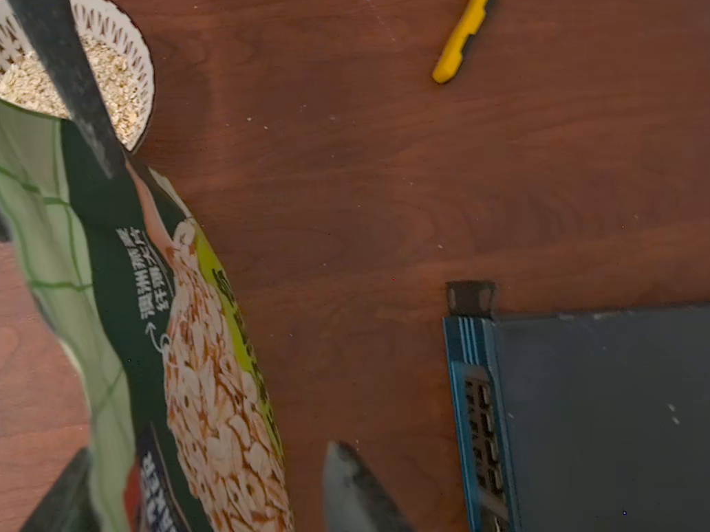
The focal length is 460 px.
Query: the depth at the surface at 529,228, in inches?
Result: 14.2 inches
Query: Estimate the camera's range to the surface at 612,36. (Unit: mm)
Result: 399 millimeters
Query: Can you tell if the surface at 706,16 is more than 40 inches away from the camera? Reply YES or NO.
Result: NO
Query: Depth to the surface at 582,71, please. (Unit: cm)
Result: 38.7 centimeters
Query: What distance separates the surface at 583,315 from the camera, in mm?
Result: 311 millimeters
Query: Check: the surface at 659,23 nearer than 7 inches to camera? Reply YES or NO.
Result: NO
